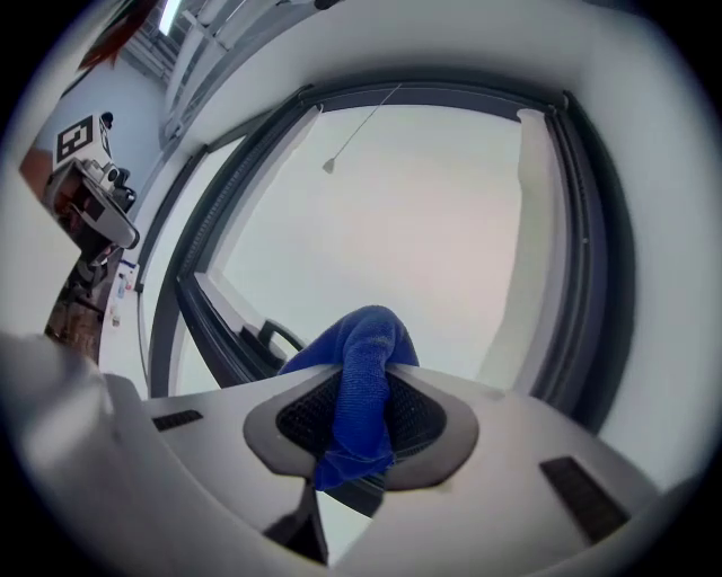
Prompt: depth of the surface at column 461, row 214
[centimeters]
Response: It's 24.7 centimeters away.

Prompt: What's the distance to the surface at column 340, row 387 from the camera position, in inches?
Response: 3.5 inches, roughly.

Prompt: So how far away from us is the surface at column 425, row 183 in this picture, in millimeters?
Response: Approximately 281 millimeters.

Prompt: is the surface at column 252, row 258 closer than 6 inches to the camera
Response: No

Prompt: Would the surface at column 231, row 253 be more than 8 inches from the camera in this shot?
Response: Yes

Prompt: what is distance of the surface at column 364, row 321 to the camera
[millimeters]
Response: Close to 107 millimeters.

